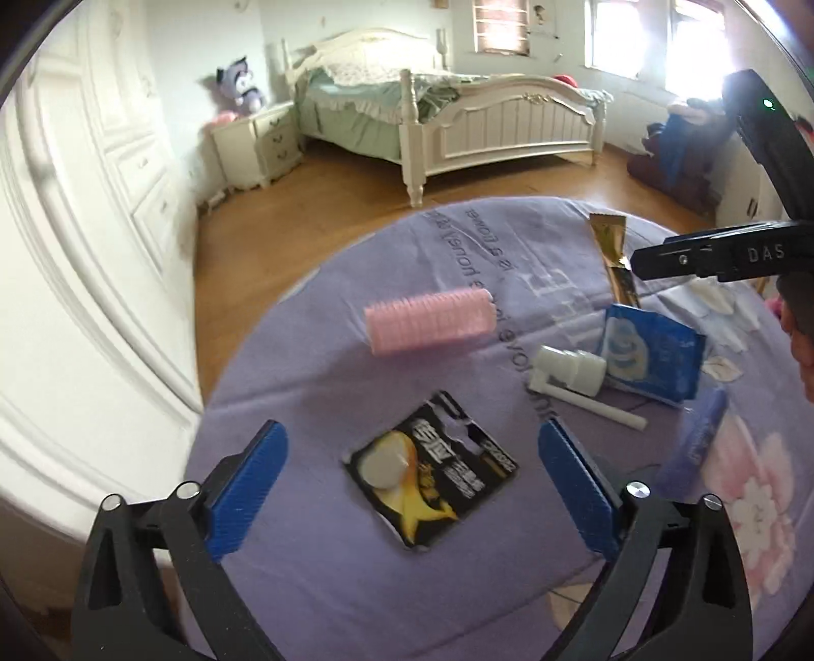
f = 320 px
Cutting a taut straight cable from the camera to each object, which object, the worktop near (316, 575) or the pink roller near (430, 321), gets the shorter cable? The worktop
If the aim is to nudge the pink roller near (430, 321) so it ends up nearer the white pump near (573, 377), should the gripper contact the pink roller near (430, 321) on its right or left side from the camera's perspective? Left
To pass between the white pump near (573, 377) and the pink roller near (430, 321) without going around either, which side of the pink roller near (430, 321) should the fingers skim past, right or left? Right
